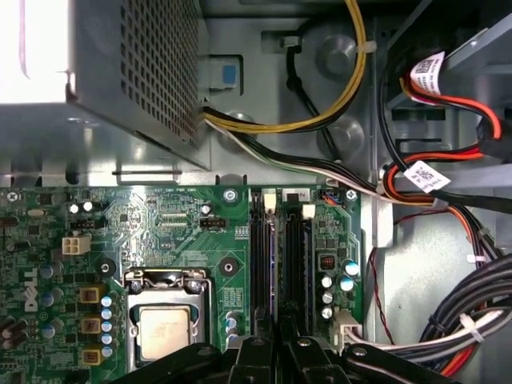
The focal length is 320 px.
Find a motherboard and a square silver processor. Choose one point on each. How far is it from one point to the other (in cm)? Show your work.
Motherboard: at (120, 276), depth ≈ 19.1 cm
Square silver processor: at (164, 326), depth ≈ 18.5 cm
Difference in the image plane ≈ 4.0 cm
Depth difference = 19.1 − 18.5 = 0.6 cm
Total distance = √(difference in the image plane² + depth difference²) = √(4.0² + 0.6²) = 4.0 cm
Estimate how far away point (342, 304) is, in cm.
18.4
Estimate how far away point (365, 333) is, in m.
0.196
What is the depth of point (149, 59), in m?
0.088
